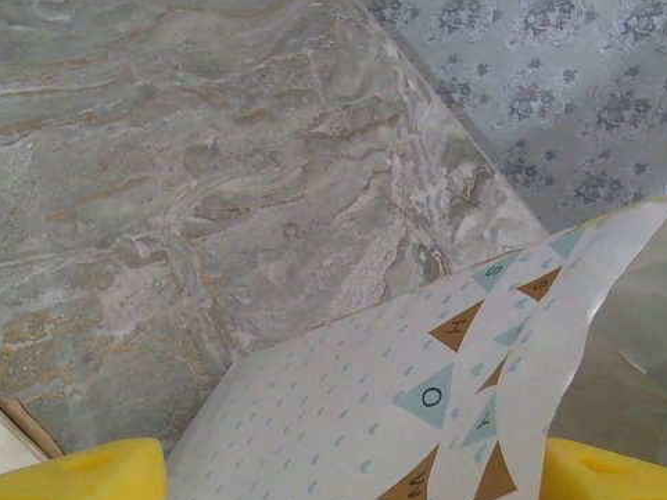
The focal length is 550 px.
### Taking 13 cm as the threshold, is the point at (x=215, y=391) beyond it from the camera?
Yes.

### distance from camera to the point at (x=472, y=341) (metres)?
Close to 0.141 m.

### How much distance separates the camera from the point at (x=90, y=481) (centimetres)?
I'd estimate 7.3 cm.

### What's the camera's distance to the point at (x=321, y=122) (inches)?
The point at (x=321, y=122) sits about 17.3 in away.

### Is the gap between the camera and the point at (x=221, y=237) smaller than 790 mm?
Yes.

